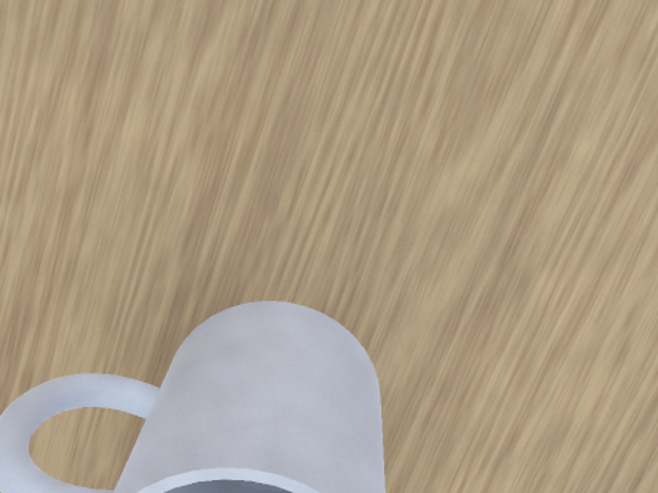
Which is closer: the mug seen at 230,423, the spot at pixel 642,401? mug seen at 230,423
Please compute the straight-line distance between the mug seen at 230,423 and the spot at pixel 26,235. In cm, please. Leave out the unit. 10.6
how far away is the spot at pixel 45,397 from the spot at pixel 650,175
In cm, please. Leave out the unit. 18.9
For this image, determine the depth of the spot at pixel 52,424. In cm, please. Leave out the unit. 29.0
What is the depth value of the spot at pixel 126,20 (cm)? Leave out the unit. 24.3
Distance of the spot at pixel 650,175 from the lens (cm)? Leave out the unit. 25.3
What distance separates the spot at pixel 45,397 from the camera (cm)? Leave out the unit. 23.9
